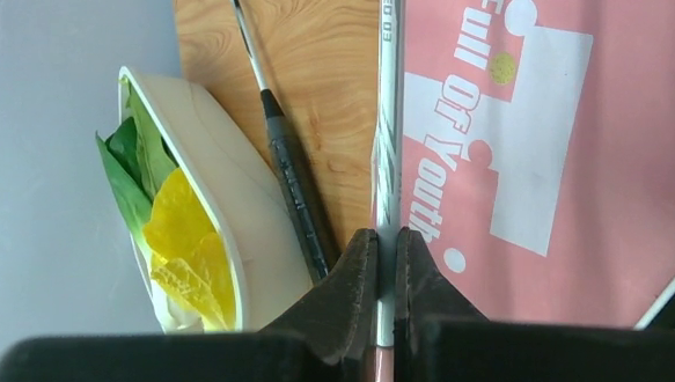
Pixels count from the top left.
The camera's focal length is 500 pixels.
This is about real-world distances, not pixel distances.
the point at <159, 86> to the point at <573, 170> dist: 433 mm
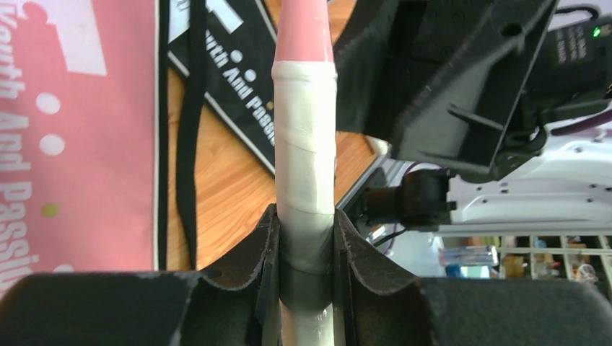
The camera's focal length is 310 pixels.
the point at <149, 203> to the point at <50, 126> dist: 79 mm
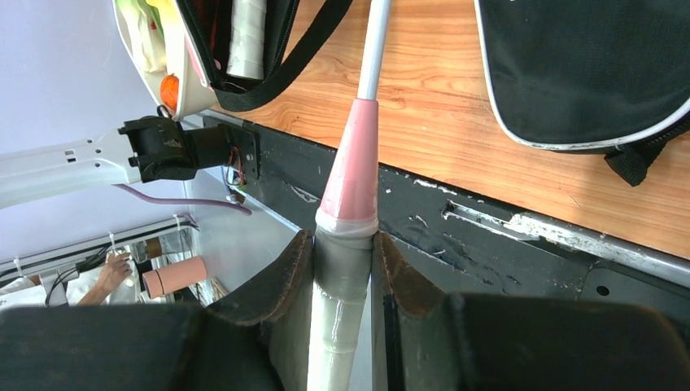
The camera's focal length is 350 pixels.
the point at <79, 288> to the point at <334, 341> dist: 906 mm
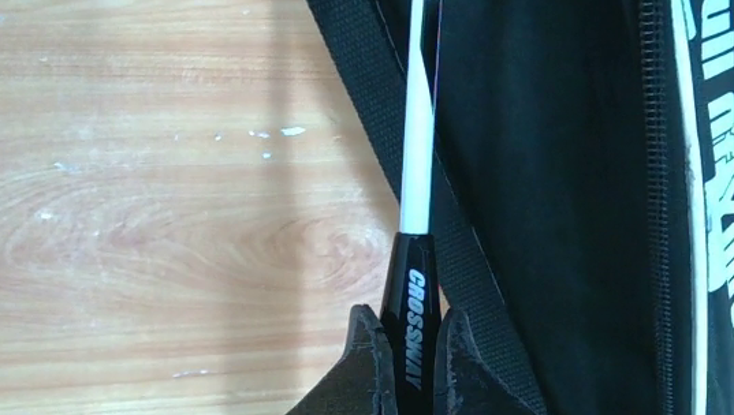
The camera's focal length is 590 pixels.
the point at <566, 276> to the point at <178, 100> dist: 168 mm
